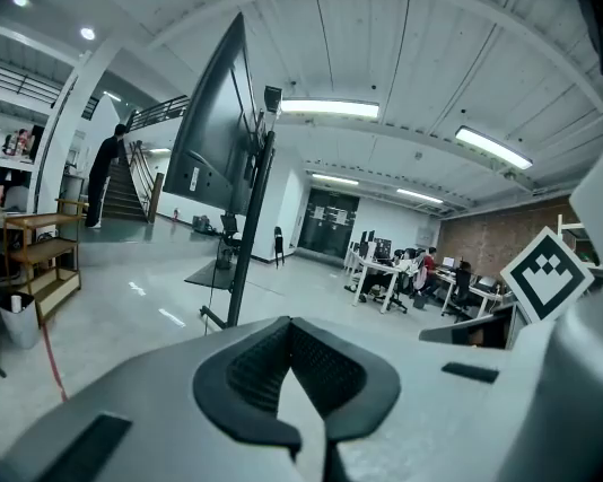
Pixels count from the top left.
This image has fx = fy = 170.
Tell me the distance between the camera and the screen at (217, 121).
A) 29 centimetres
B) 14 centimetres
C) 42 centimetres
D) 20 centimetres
C) 42 centimetres
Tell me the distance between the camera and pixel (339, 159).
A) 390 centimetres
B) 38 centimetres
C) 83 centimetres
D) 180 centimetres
A) 390 centimetres
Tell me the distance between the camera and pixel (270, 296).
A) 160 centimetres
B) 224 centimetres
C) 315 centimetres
B) 224 centimetres
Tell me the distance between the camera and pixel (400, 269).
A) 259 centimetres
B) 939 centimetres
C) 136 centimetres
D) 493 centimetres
A) 259 centimetres
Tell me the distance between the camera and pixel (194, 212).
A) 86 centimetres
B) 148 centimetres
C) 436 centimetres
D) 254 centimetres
C) 436 centimetres
